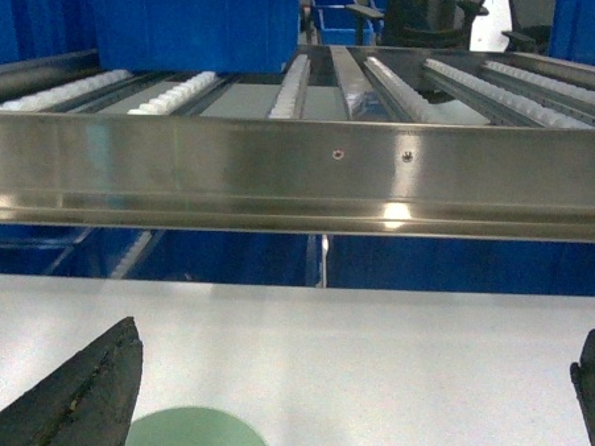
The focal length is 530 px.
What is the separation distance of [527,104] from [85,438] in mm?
793

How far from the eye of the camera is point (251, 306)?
0.51m

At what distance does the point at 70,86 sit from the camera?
743 mm

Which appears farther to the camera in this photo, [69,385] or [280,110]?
[280,110]

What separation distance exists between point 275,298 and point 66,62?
61.5 centimetres

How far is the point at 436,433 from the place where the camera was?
0.39 m

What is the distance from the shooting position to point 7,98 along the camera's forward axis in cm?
71.9

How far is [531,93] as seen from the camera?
99.3 centimetres

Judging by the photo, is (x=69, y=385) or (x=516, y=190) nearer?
(x=69, y=385)

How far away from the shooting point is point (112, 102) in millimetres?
808

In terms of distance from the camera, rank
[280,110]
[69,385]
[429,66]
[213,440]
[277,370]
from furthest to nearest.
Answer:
1. [429,66]
2. [280,110]
3. [277,370]
4. [213,440]
5. [69,385]

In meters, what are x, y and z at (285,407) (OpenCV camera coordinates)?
(-0.008, 0.142, 0.410)

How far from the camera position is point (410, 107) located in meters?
0.67

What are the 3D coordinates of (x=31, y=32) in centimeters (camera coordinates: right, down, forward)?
(-43.7, -31.4, 87.9)

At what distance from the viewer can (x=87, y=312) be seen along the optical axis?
50.1 cm

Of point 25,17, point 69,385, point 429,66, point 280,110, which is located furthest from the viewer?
point 429,66

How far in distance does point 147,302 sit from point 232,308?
83 millimetres

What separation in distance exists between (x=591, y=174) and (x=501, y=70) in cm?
85.8

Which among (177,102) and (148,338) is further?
(177,102)

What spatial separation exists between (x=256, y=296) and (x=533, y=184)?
27.5 centimetres

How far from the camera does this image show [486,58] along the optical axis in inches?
53.85

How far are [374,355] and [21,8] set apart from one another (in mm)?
790

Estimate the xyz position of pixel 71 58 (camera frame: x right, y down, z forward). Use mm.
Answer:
(-378, -277, 898)
